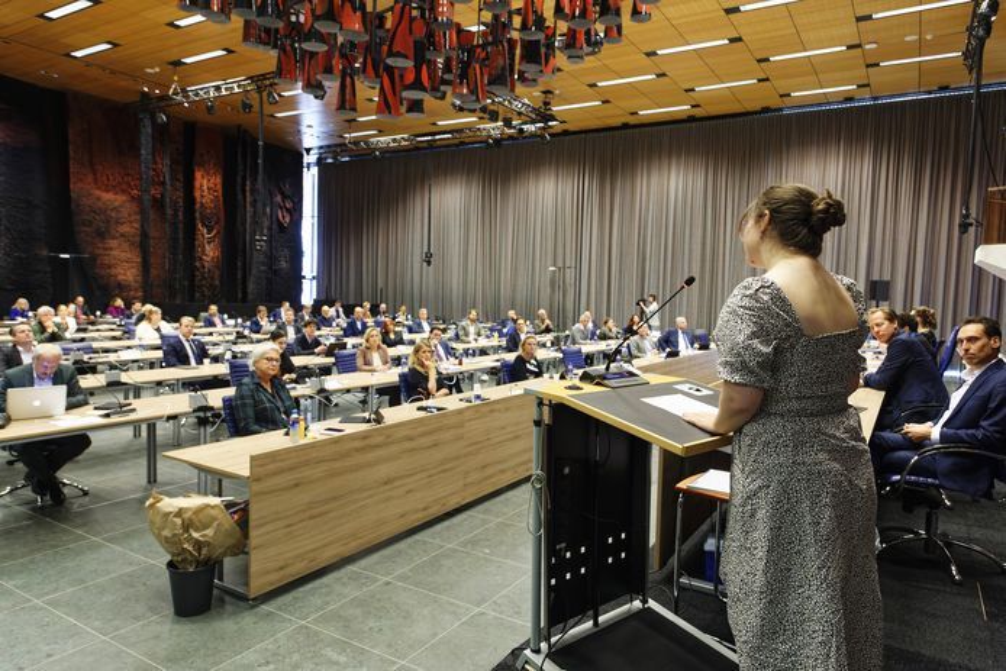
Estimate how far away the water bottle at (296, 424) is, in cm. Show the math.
Edges: (295, 410), (295, 442)
True size ≈ 17.8 cm
Size in the image = 442 − 410 = 32 px
Focal length ≈ 670 px
Depth = focal length × true size ÷ size in the image = 670 × 17.8 ÷ 32 = 372.7 cm
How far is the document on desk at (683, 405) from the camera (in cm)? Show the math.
Edges: (641, 399), (716, 410)
True size ≈ 22.7 cm
Size in the image = √((716 − 641)² + (410 − 399)²) = 76 px
Depth = focal length × true size ÷ size in the image = 670 × 22.7 ÷ 76 = 200.1 cm
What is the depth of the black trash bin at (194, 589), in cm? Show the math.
Edges: (214, 563), (175, 615)
True size ≈ 31.5 cm
Size in the image = √((214 − 175)² + (615 − 563)²) = 65 px
Depth = focal length × true size ÷ size in the image = 670 × 31.5 ÷ 65 = 324.7 cm
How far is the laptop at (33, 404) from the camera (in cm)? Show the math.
Edges: (6, 405), (66, 400)
True size ≈ 39.9 cm
Size in the image = √((66 − 6)² + (405 − 400)²) = 60 px
Depth = focal length × true size ÷ size in the image = 670 × 39.9 ÷ 60 = 445.6 cm
